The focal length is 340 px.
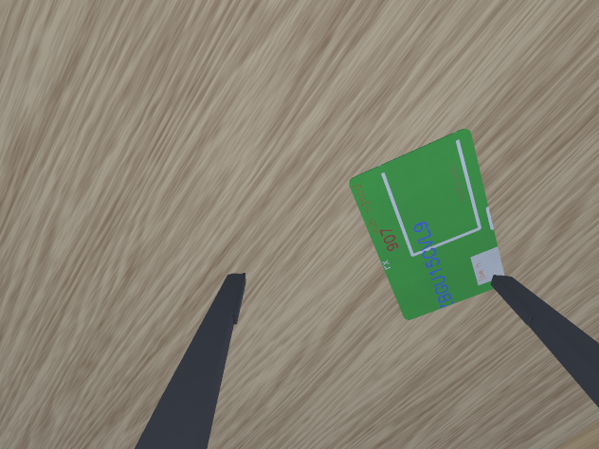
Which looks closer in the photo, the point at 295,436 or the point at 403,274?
the point at 403,274

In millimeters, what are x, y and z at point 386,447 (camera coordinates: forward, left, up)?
(226, -57, -147)

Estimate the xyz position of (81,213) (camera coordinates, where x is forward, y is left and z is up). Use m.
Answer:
(0.149, 0.095, 0.005)

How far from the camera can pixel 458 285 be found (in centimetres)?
17.3

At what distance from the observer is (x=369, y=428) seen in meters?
0.217

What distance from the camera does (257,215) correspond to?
0.153 m

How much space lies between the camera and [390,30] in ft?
0.410

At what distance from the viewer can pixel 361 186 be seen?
14.9 centimetres

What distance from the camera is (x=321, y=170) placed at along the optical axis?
0.146m

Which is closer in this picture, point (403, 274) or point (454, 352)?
point (403, 274)

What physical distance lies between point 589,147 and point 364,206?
99 millimetres

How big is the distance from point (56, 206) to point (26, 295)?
5.3 cm

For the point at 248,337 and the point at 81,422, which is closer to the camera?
the point at 248,337

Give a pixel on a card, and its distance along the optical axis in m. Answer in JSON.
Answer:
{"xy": [430, 224], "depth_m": 0.158}

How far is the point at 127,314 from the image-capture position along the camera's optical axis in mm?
173

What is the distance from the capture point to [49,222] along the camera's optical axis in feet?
0.494

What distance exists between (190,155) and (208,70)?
0.034 meters
